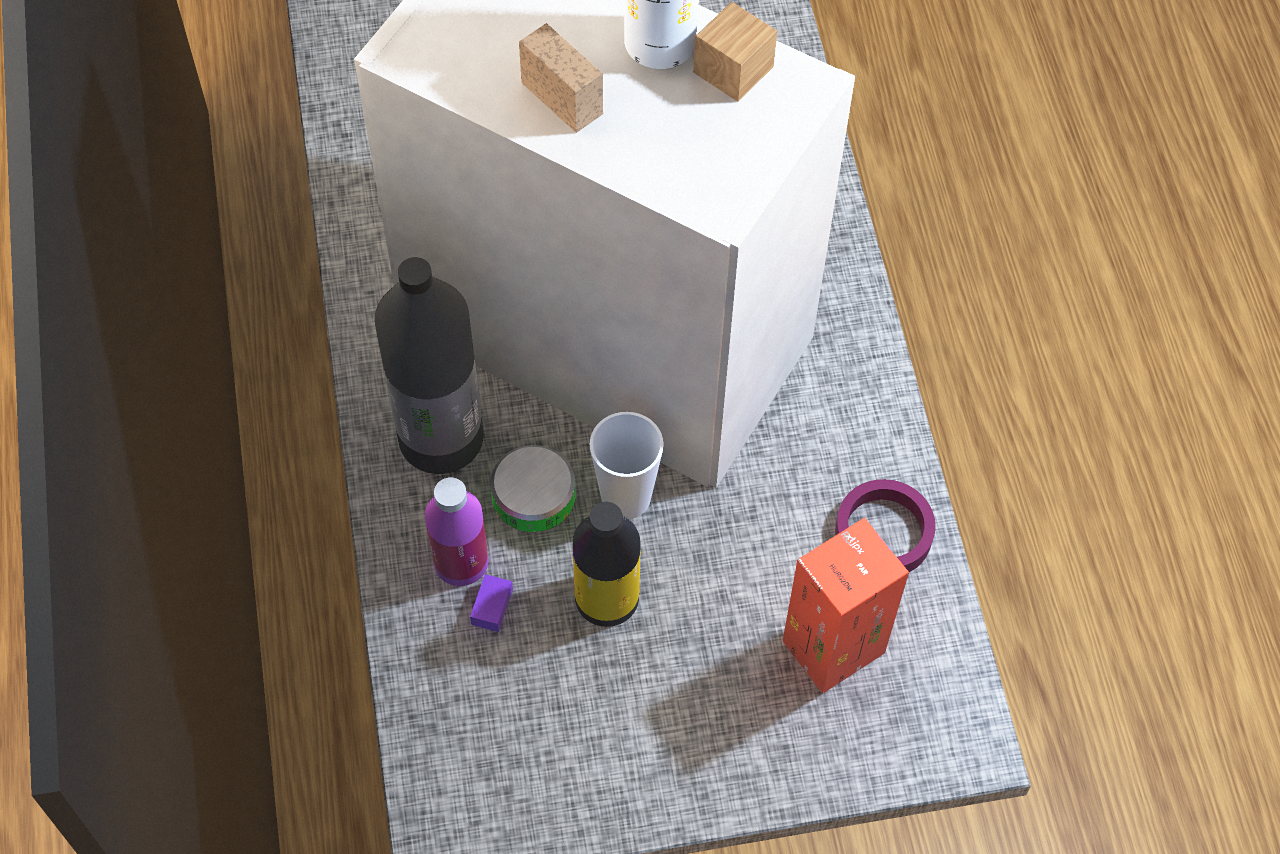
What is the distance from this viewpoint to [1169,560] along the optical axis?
3.04m

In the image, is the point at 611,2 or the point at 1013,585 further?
the point at 1013,585

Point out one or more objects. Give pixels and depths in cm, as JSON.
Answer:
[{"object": "block", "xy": [491, 603], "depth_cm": 199.2}, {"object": "bottle", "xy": [606, 566], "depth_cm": 188.9}]

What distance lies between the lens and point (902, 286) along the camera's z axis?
3.27m

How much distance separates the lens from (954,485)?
3097 millimetres

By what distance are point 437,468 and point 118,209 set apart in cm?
47.4

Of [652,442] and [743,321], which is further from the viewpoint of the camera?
[652,442]

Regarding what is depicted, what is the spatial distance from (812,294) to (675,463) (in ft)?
0.72

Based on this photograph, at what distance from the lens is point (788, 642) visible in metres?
1.98

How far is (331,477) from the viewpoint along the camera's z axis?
3094mm

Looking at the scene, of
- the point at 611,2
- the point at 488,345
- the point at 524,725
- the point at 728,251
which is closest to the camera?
the point at 728,251

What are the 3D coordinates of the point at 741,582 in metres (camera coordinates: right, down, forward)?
(0.101, 0.155, 2.028)

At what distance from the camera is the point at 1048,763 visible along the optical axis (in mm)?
2886

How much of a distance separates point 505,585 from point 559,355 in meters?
0.23

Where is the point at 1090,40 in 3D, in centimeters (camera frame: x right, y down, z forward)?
(77.6, -66.6, 351.4)

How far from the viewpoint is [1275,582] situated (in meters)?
3.02

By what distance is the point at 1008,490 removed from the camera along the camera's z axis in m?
3.09

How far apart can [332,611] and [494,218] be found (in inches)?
49.25
